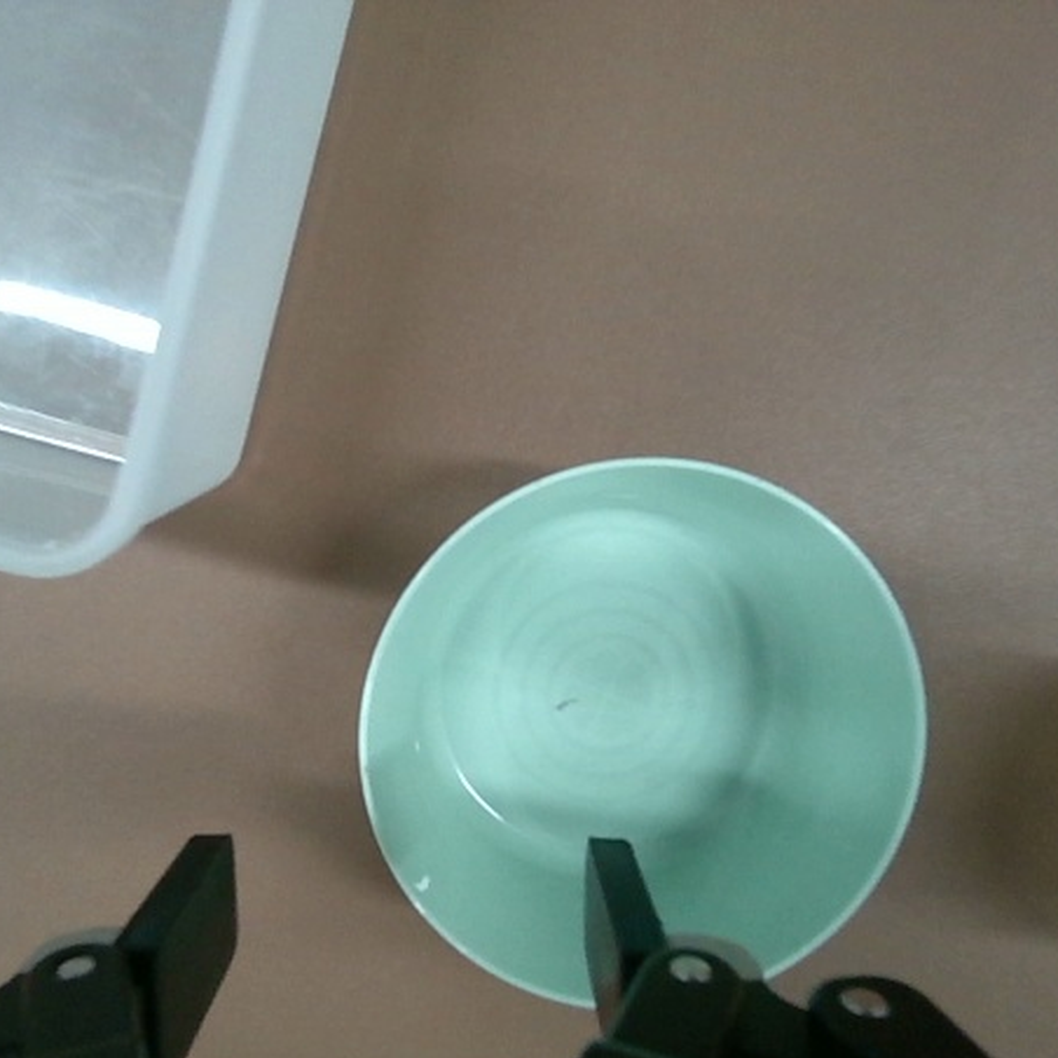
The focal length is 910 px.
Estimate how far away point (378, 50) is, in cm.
21.4
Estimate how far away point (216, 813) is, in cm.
23.4
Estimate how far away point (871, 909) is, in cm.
24.3
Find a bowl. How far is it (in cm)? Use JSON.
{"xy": [651, 654], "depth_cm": 23.3}
